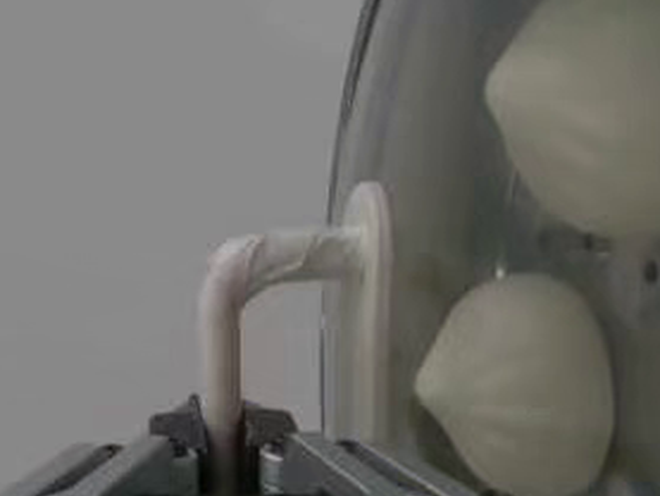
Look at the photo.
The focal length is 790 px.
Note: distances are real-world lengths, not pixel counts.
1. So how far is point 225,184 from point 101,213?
around 3.2 inches
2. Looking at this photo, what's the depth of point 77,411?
around 18.5 inches
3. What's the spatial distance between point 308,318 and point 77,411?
around 6.3 inches
